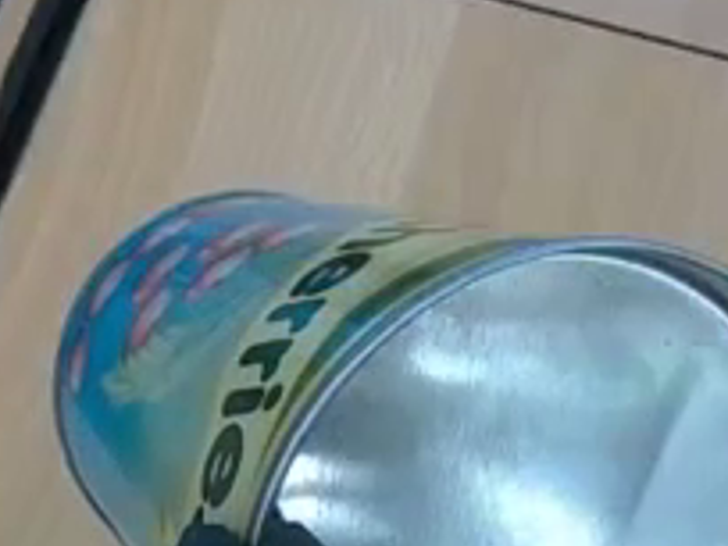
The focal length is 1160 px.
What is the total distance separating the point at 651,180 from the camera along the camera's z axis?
27.8cm

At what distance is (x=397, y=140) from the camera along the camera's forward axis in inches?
10.89

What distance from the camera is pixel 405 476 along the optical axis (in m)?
0.121

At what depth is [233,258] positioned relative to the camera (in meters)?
0.148

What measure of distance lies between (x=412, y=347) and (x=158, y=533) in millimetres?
35

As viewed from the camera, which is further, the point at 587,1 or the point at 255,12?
the point at 587,1

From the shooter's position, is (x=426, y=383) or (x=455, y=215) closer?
(x=426, y=383)

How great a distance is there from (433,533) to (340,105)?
6.71 inches

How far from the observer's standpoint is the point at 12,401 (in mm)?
246

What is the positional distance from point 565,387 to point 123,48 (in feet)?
0.619

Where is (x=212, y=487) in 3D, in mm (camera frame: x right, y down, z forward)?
(-15, 21, 113)

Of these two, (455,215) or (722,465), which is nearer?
(722,465)

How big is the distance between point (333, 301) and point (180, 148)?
164 millimetres

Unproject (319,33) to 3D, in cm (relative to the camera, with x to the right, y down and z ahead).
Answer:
(-1.2, -5.7, 28.5)

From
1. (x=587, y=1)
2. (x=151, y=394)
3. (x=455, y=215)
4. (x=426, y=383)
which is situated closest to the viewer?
(x=426, y=383)

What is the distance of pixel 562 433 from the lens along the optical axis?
0.402 ft

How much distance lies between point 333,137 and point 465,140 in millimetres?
30

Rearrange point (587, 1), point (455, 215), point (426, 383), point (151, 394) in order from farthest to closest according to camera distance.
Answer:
point (587, 1)
point (455, 215)
point (151, 394)
point (426, 383)

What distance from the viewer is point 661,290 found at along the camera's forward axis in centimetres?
12.1

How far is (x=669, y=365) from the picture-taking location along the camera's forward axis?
122 mm

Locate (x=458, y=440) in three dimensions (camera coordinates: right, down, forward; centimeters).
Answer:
(0.9, 1.7, 12.1)

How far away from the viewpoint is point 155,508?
0.128m

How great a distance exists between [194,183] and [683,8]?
0.156m
